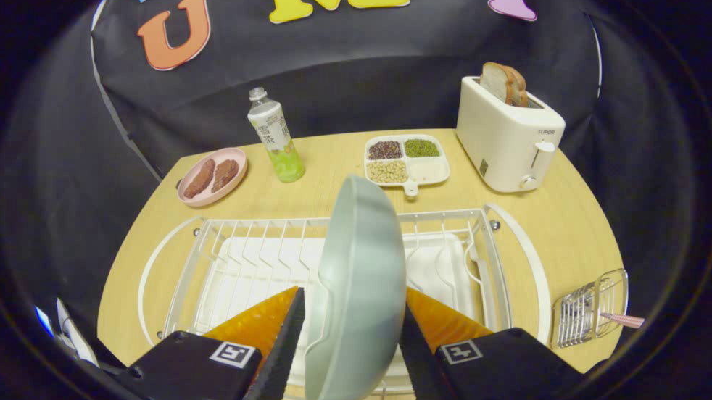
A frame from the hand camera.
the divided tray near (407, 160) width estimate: 17.9 cm.
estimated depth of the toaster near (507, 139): 28.6 cm.
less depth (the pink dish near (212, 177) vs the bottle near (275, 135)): The bottle.
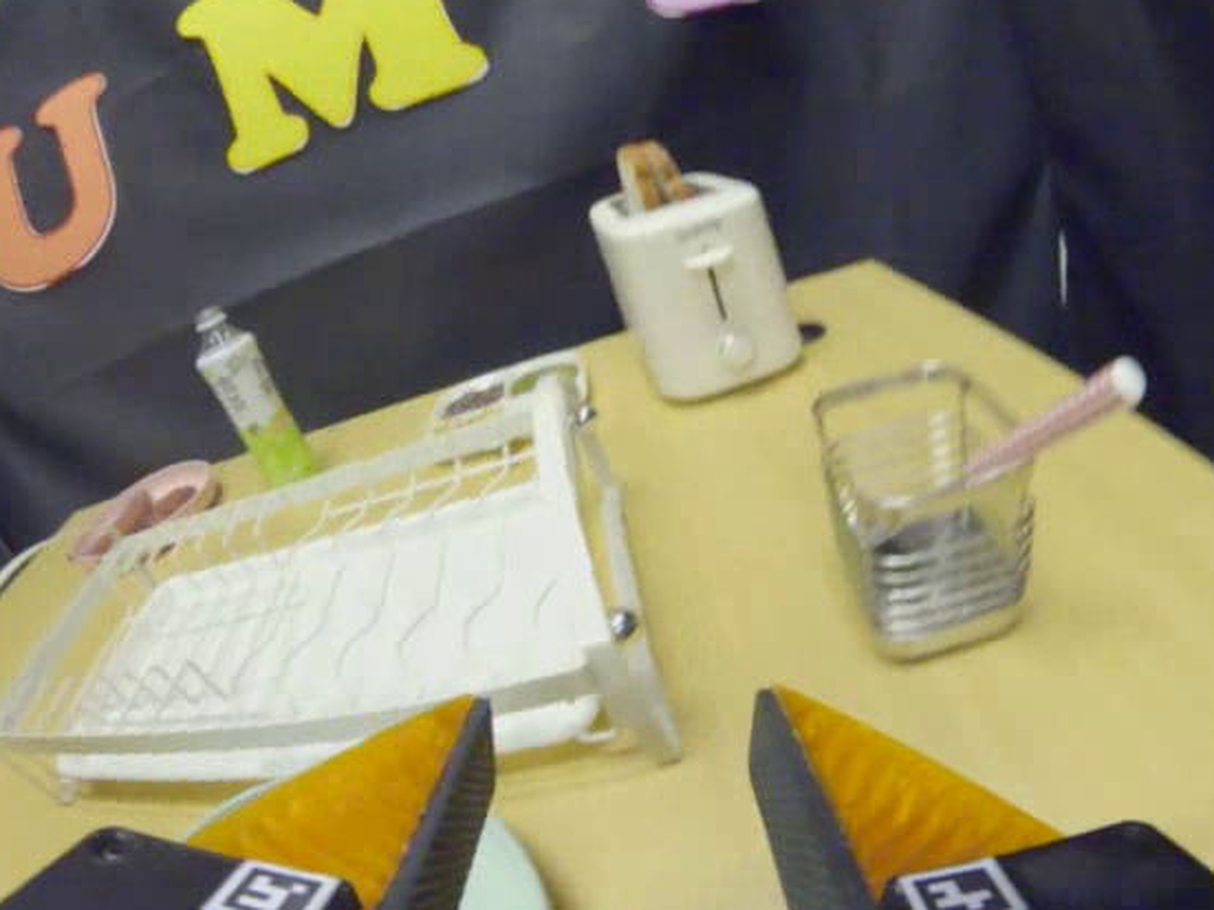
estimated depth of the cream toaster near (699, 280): 51.4 cm.
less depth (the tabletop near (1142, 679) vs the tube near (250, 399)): The tabletop.
